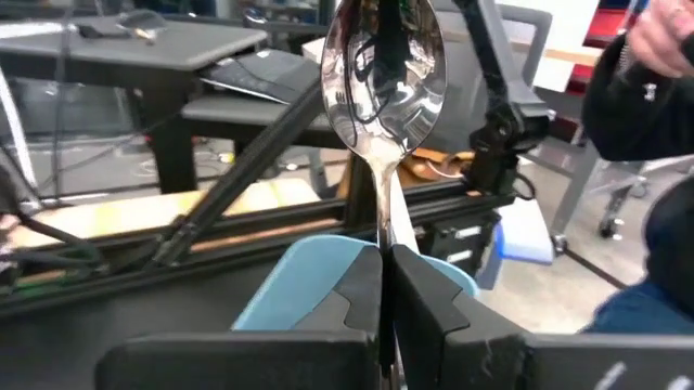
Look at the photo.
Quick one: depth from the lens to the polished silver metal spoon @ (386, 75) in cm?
That's 10.8 centimeters.
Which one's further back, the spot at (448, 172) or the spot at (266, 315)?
The spot at (448, 172) is the more distant one.
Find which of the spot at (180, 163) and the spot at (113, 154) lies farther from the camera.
Probably the spot at (113, 154).
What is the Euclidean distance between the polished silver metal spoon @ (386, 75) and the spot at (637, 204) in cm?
308.6 centimeters or so.
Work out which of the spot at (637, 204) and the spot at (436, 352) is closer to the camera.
The closer one is the spot at (436, 352).
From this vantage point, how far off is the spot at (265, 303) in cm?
Looks like 23.0 centimeters.
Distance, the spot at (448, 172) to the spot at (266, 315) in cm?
Straight line: 76.6 centimeters.
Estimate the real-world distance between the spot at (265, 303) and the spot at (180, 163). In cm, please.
Approximately 52.6 centimeters.
